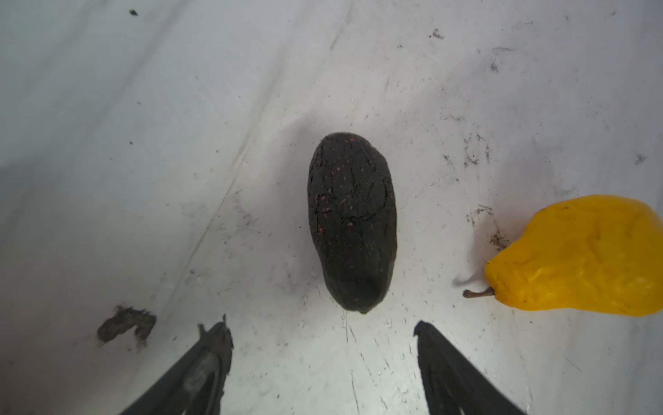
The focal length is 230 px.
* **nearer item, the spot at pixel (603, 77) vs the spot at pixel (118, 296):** The spot at pixel (118, 296)
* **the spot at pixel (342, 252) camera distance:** 12.5 cm
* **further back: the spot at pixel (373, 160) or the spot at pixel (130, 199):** The spot at pixel (130, 199)
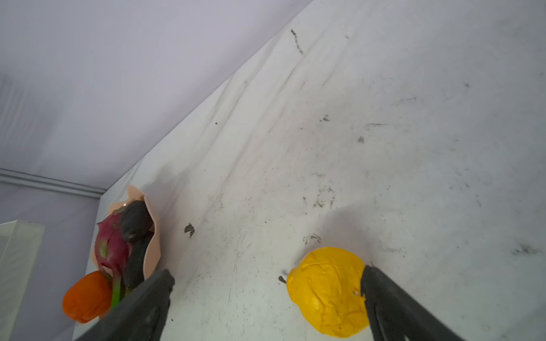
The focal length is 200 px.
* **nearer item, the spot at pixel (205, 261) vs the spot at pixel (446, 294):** The spot at pixel (446, 294)
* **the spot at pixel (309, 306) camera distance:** 17.7 cm
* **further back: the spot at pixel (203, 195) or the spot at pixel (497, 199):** The spot at pixel (203, 195)
